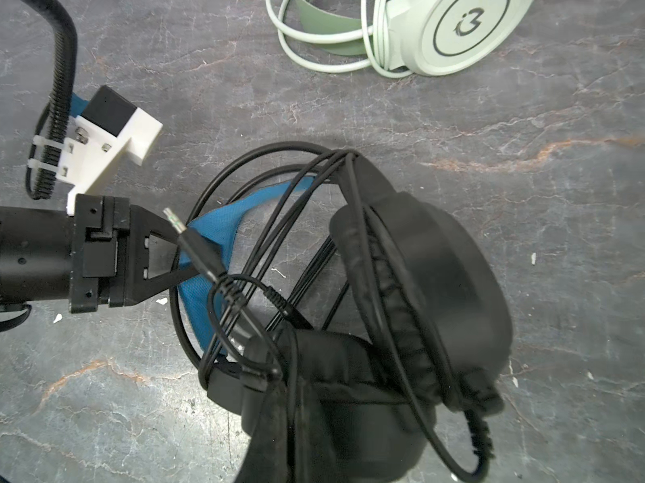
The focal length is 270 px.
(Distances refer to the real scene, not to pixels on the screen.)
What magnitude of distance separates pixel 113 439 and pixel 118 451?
0.01m

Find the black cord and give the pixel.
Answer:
[240,162]

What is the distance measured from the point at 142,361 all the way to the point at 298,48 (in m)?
0.34

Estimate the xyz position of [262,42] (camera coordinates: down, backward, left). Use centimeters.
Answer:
(-21.2, -29.9, 6.9)

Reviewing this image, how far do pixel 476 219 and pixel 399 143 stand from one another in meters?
0.09

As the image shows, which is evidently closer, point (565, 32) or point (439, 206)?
point (439, 206)

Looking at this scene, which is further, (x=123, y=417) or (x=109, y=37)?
(x=109, y=37)

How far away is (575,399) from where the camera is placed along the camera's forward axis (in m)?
0.21

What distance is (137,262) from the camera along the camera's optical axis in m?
0.17

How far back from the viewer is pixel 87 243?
0.14 m

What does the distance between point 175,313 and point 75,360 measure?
0.12 m

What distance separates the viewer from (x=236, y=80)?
11.43 inches

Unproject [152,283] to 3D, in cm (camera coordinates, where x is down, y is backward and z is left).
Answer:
(2.9, -18.4, 12.5)

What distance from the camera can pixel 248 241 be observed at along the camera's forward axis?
9.86 inches

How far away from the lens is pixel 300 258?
0.24m

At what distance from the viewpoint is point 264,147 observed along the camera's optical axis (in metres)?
0.26

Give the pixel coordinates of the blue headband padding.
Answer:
(219,226)

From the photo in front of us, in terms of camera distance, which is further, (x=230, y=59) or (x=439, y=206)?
(x=230, y=59)

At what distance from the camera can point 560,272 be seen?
234 mm

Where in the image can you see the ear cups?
(433, 272)
